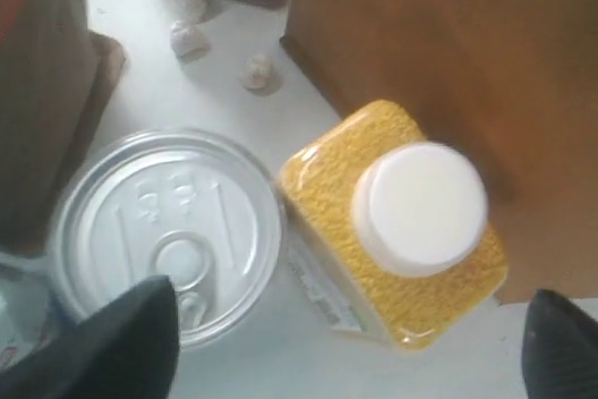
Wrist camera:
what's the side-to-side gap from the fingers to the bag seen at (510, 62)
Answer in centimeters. Right 5.3 centimeters.
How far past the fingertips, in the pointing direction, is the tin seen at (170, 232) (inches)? 3.0 inches.
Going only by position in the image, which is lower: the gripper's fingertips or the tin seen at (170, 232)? The gripper's fingertips.
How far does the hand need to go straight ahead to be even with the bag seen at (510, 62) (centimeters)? 9.4 centimeters.
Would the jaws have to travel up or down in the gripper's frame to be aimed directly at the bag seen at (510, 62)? Up.
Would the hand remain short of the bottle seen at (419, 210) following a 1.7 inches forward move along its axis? Yes.
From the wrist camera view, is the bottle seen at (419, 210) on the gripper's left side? No.
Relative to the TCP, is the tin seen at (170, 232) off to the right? No.
